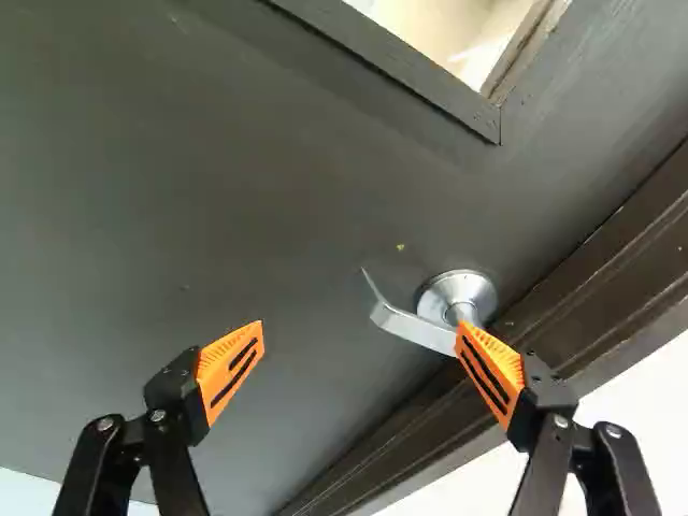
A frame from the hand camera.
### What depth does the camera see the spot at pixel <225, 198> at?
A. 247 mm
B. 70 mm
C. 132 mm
A

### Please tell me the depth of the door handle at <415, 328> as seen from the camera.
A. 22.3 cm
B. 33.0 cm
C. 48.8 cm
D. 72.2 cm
A

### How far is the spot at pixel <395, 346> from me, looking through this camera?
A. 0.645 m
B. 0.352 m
B

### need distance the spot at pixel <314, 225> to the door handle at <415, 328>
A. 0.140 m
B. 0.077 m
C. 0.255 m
A

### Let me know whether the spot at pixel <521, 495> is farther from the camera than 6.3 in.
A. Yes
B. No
B

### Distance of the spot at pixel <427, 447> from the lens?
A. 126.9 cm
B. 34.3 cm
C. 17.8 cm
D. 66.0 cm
B

